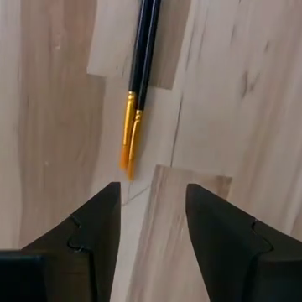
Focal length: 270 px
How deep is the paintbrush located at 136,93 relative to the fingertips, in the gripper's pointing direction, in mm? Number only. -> 42
